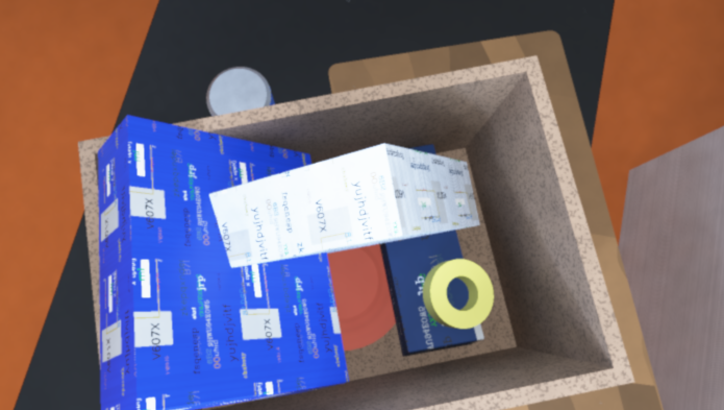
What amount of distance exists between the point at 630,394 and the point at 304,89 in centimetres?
51.2

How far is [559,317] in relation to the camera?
48.4cm

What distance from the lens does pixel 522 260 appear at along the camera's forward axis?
1.792ft

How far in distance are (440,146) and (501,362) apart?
243 mm

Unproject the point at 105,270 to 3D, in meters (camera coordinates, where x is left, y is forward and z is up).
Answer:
(0.183, 0.377, -0.047)

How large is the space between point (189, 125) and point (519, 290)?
1.210 ft

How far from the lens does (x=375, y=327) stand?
603 mm

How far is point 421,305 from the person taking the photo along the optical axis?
0.53 metres

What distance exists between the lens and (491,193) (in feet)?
1.97

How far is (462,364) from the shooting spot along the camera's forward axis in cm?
56.6

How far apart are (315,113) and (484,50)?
1.115ft

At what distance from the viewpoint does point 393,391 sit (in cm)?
48.4

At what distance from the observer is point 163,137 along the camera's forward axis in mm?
395

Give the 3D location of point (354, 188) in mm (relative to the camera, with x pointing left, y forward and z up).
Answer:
(5, 348, 11)

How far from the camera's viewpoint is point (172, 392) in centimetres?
33.2

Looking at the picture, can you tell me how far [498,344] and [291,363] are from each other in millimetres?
302

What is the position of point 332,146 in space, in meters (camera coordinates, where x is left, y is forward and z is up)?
(0.029, 0.539, 0.059)

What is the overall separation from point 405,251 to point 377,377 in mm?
149
